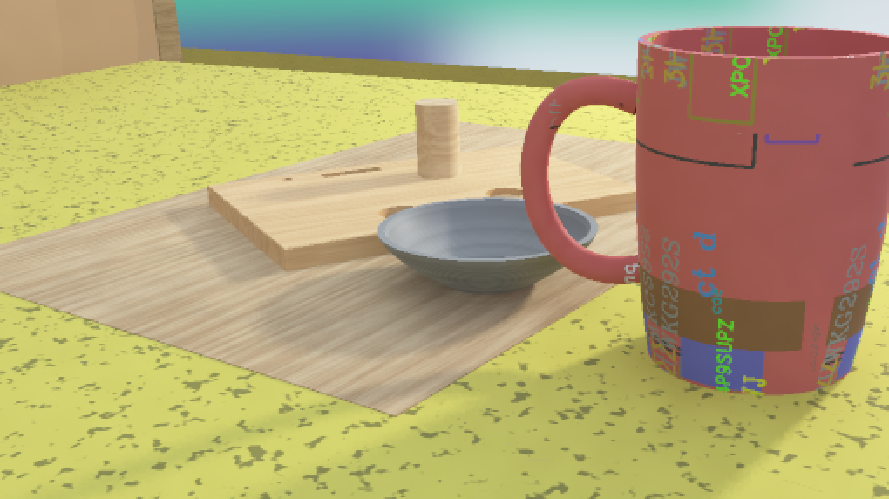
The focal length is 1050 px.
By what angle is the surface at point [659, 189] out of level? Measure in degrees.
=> ~88 deg
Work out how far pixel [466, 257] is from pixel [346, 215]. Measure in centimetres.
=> ~7.2 cm
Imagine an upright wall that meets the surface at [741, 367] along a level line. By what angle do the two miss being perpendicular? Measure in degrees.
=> ~81 deg
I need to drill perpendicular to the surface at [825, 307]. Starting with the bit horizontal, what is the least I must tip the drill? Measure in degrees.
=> ~6 deg
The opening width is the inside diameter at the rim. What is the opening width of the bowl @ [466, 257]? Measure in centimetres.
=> ~8.4 cm
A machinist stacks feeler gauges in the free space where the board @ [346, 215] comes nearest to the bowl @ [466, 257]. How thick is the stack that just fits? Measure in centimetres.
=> ~1.3 cm
